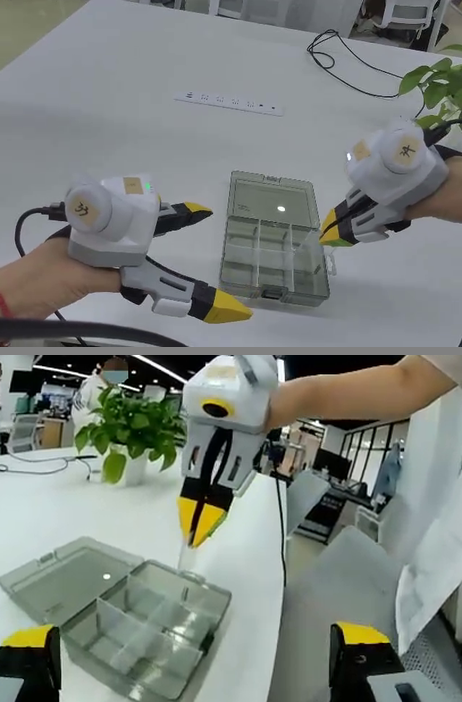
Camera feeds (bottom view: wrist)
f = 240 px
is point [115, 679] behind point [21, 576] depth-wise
no
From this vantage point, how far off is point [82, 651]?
5.6 inches
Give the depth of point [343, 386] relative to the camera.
9.4 inches
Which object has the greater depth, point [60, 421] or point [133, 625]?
point [60, 421]
